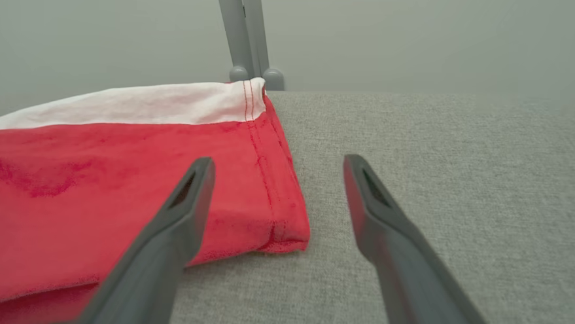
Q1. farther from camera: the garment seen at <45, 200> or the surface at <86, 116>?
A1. surface at <86, 116>

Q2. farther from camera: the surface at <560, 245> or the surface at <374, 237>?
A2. surface at <560, 245>

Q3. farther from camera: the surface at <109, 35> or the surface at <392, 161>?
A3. surface at <109, 35>

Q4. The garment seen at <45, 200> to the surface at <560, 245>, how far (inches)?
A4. 10.6

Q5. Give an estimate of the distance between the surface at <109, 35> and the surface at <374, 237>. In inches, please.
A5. 27.3

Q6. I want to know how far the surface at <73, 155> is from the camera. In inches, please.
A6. 7.6

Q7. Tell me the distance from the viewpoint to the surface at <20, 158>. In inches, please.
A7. 7.3

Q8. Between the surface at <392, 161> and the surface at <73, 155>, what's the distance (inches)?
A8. 7.9

